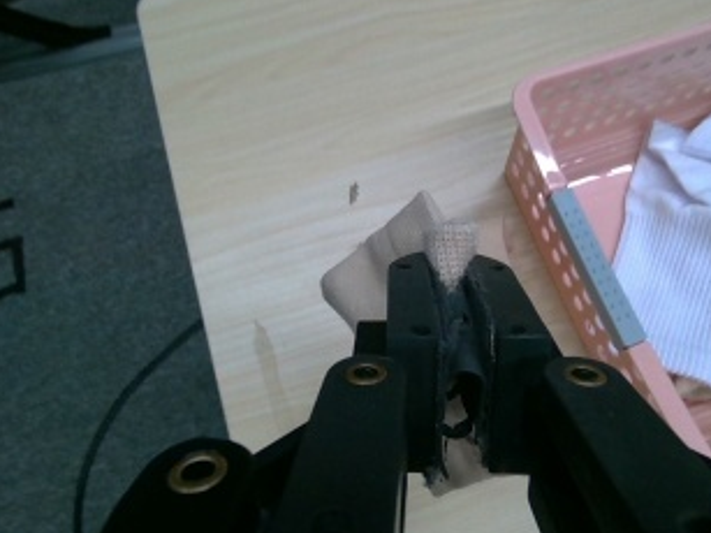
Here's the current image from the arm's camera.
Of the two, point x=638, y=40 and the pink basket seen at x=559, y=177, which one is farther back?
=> point x=638, y=40
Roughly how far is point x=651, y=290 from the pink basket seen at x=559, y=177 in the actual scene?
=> 110mm
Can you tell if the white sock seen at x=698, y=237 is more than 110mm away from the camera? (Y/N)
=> Y
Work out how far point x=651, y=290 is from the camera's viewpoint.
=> 285mm
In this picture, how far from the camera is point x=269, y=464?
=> 68mm
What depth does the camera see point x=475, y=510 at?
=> 267mm
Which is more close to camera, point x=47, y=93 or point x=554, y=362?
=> point x=554, y=362
